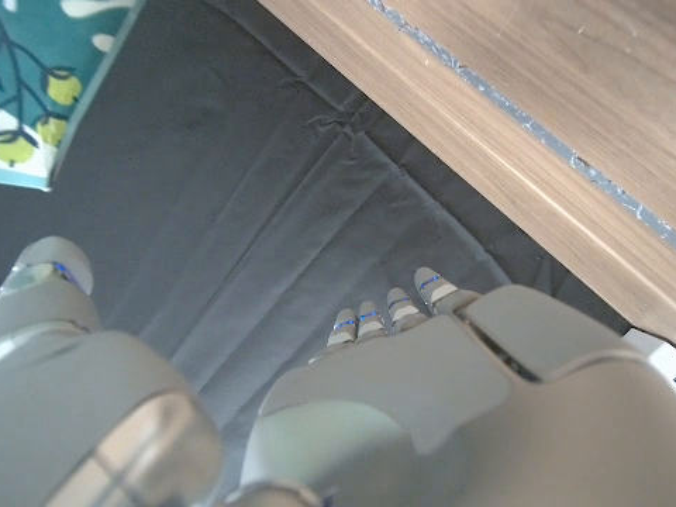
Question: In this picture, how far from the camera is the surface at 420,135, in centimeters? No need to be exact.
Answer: Approx. 49 centimeters

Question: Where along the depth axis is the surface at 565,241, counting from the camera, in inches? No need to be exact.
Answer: Approx. 15 inches

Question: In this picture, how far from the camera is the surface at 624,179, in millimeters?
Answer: Approx. 202 millimeters

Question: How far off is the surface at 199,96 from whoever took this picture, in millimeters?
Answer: Approx. 644 millimeters

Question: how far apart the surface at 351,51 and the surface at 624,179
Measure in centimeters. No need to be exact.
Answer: Approx. 34 centimeters

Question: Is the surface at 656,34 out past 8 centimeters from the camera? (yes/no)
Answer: Yes

